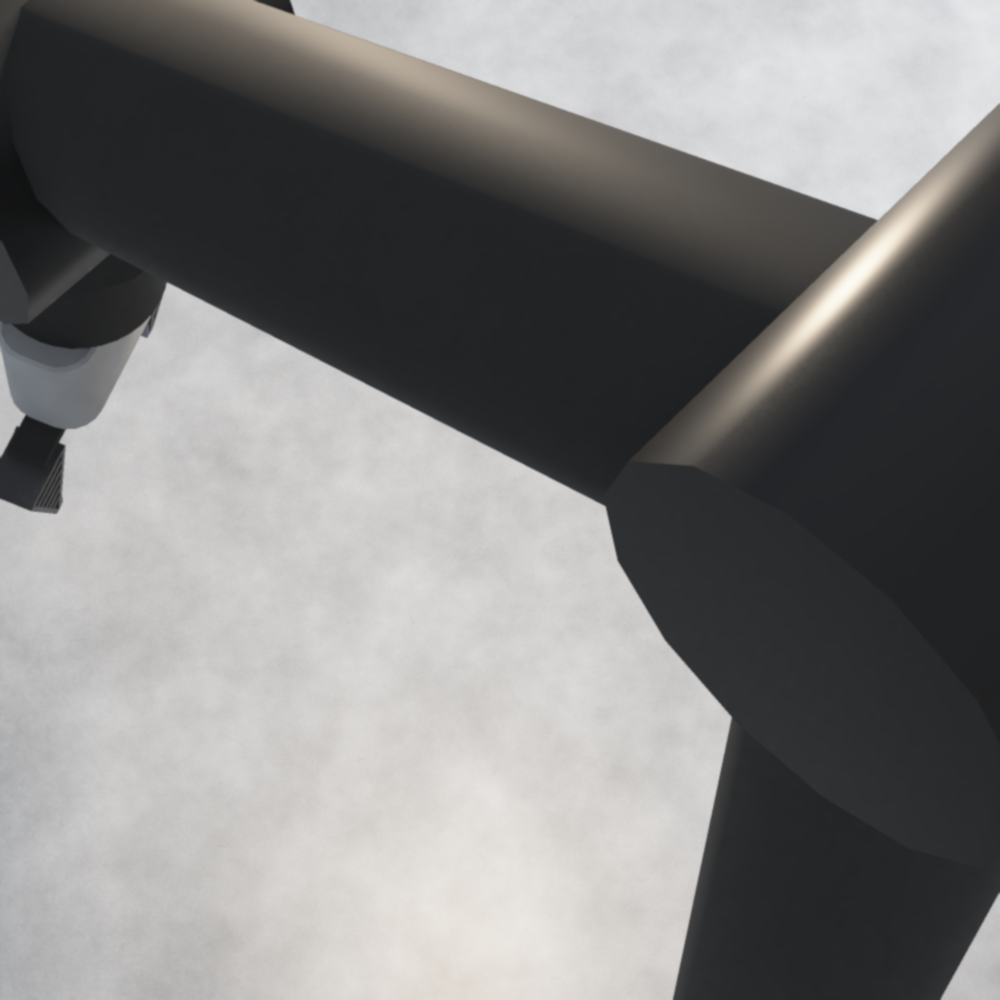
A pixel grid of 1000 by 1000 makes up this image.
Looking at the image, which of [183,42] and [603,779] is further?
[603,779]

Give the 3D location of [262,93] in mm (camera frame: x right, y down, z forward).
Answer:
(-60, -103, 665)

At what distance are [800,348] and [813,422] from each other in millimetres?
22

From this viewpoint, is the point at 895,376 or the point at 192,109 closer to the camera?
the point at 895,376

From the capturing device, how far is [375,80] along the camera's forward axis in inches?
25.56

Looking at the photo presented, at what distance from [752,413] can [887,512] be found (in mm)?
35

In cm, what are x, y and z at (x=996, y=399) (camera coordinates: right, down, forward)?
(9.1, -1.8, 47.9)

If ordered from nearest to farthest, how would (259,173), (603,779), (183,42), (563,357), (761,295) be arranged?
(761,295), (563,357), (259,173), (183,42), (603,779)

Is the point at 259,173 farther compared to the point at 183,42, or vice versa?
the point at 183,42

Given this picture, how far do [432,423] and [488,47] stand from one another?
0.250 meters

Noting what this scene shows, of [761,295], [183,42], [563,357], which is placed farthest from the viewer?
[183,42]

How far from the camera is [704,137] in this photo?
150.4 centimetres

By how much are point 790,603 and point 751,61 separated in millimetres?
1070

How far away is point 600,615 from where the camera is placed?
4.502ft

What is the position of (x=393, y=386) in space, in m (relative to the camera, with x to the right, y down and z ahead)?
(-0.026, -0.028, 0.640)

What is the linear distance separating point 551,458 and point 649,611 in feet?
0.167

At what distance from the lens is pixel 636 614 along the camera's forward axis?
1.373 m

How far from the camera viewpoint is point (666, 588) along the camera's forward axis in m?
0.539

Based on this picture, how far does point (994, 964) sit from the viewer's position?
50.77 inches

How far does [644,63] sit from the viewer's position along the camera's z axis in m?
1.526

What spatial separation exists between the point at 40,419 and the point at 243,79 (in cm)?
30.5

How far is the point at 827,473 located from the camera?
473 millimetres

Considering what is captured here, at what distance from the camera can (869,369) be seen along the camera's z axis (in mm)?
487
